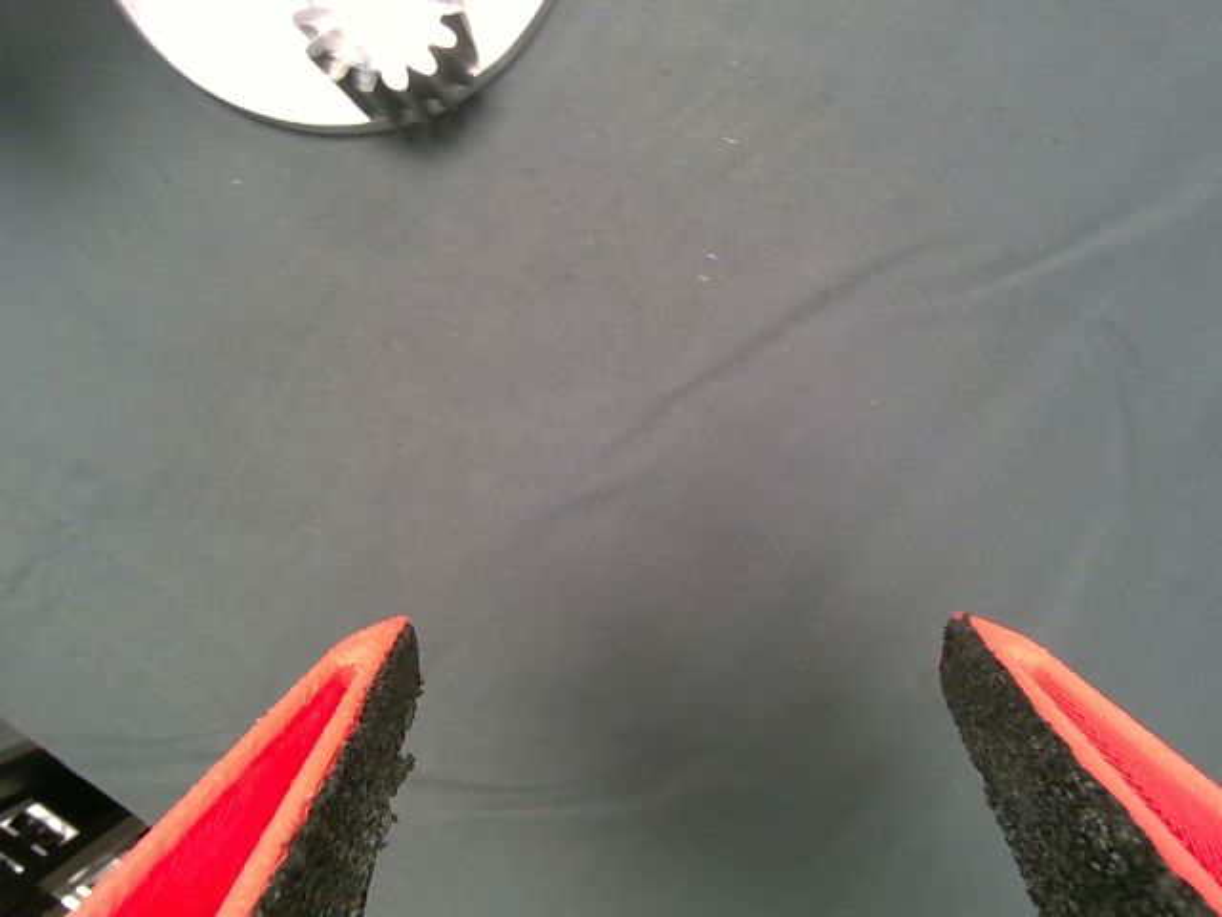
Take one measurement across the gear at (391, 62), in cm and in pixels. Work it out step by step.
Physical size ≈ 4.2 cm
Edge pixels: (316, 62), (476, 62)
Size in pixels = 476 − 316 = 160 px
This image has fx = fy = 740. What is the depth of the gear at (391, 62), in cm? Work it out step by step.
Depth = focal length × physical size / size in pixels = 740 × 4.2 / 160 = 19.4 cm
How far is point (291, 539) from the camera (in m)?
0.227
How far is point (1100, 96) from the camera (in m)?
0.212
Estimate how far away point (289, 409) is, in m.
0.223
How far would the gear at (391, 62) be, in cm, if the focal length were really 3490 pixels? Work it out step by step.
Depth = focal length × physical size / size in pixels = 3490 × 4.2 / 160 = 91.6 cm
